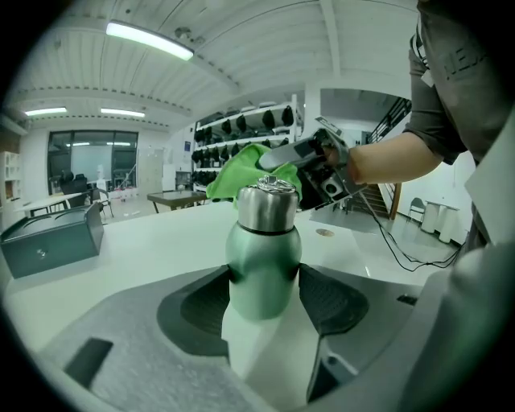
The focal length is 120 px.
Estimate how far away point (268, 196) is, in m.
0.083
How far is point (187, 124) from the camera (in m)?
3.182
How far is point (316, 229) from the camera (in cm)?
36.3
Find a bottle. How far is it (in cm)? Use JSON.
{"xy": [263, 249], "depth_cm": 8.0}
